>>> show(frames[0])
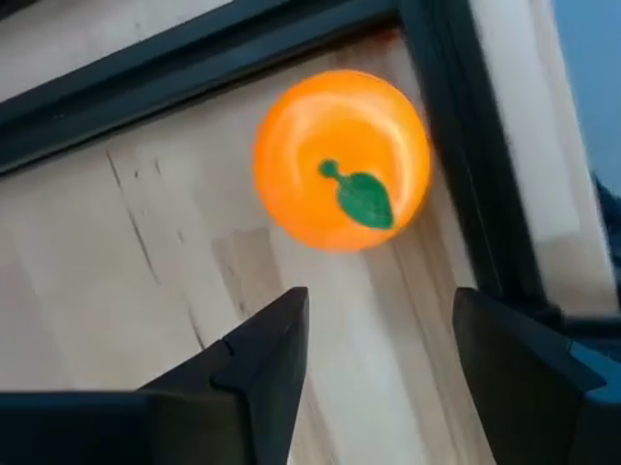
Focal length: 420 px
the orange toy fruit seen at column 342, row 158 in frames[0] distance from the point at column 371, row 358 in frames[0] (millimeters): 92
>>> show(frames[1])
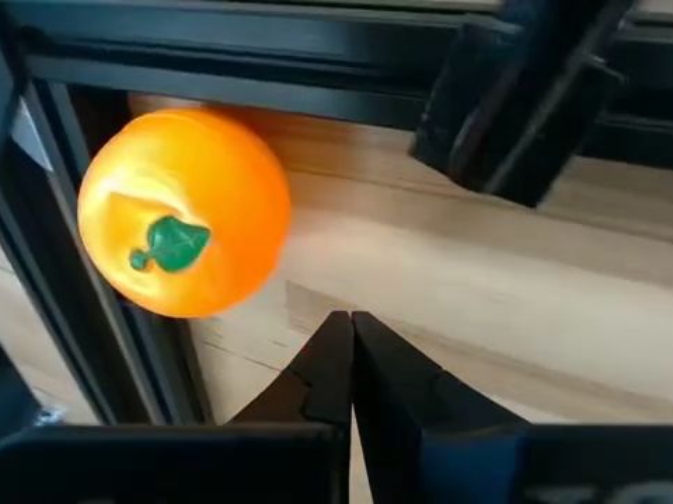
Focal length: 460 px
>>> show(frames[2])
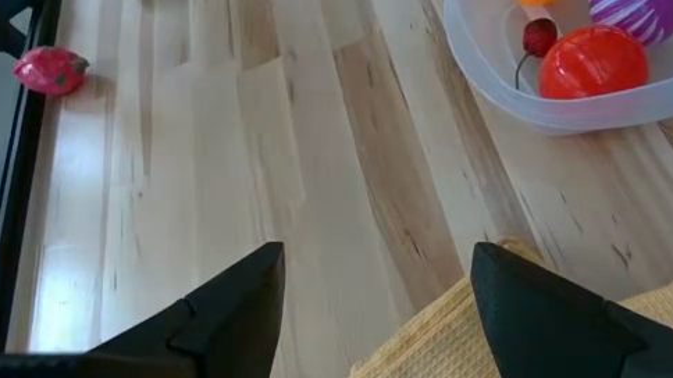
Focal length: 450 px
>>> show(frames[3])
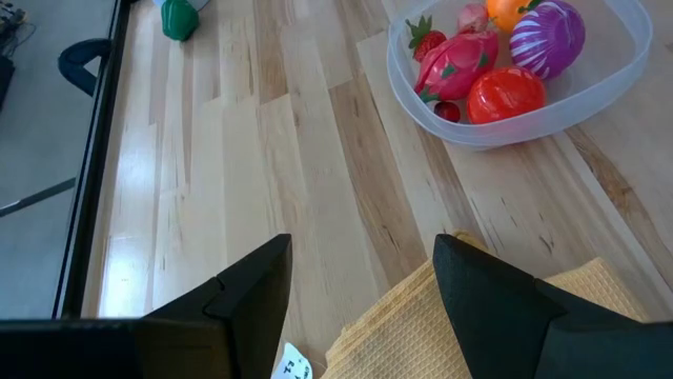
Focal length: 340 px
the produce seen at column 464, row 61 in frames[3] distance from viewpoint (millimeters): 274
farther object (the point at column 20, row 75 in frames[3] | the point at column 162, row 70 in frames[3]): point at column 20, row 75 in frames[3]
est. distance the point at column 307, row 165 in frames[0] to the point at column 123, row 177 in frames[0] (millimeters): 99
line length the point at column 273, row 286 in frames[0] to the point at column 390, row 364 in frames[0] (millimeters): 56
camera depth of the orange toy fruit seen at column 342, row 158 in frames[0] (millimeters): 106
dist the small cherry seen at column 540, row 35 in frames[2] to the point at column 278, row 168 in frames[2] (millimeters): 203
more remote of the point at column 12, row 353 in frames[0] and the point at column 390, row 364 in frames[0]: point at column 12, row 353 in frames[0]
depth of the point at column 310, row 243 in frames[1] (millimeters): 142
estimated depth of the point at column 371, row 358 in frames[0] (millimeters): 164
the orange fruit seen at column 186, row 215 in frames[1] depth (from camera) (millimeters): 91
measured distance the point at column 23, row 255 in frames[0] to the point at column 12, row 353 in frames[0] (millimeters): 50
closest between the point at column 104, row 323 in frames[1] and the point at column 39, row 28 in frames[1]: point at column 39, row 28 in frames[1]
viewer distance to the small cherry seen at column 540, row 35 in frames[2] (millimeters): 286
